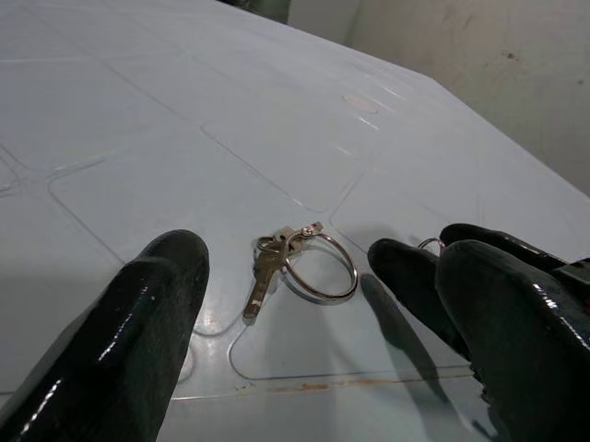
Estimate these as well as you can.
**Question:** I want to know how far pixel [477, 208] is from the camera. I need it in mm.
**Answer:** 315 mm from the camera.

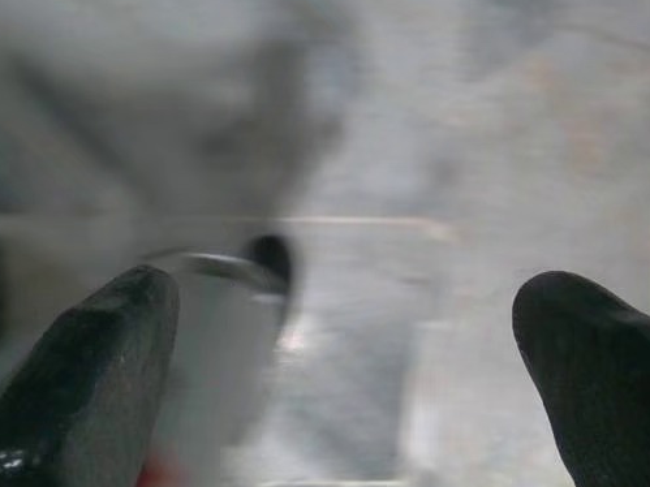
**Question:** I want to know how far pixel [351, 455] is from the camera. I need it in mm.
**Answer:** 642 mm from the camera.

